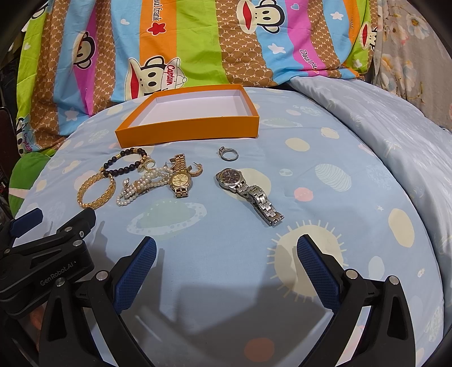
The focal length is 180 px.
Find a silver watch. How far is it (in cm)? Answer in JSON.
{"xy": [229, 179], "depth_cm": 17.4}
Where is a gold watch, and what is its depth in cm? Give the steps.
Pixel: (181, 180)
Endpoints: (171, 177), (190, 174)
Span in the image = √((190 − 171)² + (177 − 174)²) = 19 px
Physical span ≈ 2.0 cm
Depth = focal length × physical span / span in the image = 180 × 2.0 / 19 = 18.9 cm
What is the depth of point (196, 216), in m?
0.15
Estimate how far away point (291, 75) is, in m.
0.44
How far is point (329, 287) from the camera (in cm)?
6.4
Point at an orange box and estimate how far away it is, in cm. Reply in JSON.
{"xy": [222, 111], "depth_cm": 30.9}
